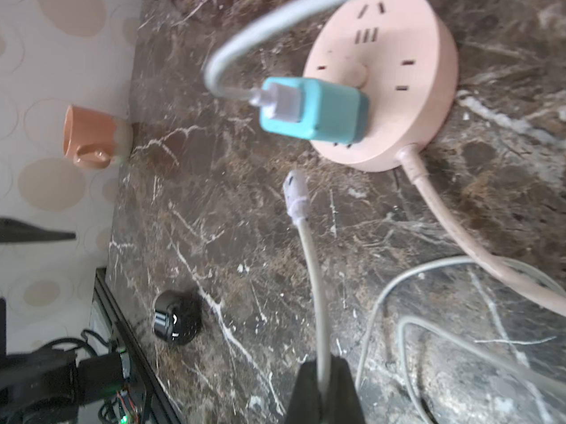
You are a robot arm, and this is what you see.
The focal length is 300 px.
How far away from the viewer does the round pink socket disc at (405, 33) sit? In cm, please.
Around 15.2cm.
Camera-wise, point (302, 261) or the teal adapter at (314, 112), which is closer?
The teal adapter at (314, 112) is closer to the camera.
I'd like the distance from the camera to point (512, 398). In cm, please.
13.1cm or so.
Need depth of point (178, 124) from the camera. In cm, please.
About 46.0cm.
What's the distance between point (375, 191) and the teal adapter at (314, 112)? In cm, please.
I'd say 8.5cm.
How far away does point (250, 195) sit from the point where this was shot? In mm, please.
Maybe 311mm.
